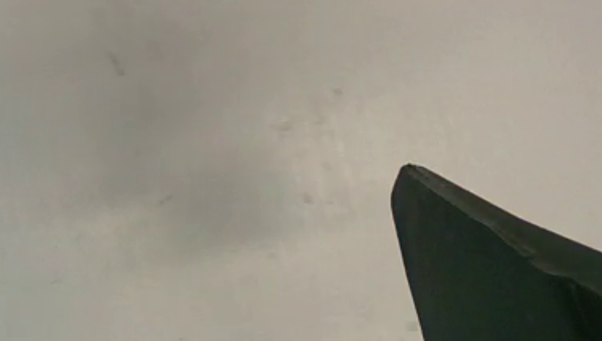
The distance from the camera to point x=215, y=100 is 32.2 cm.
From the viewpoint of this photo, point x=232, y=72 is 32.3 cm away.
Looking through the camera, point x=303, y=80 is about 32.9 cm away.
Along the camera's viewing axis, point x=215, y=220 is 32.7 cm out.
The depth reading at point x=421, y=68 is 33.8 cm.
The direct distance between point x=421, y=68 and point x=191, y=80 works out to 11.0 cm.
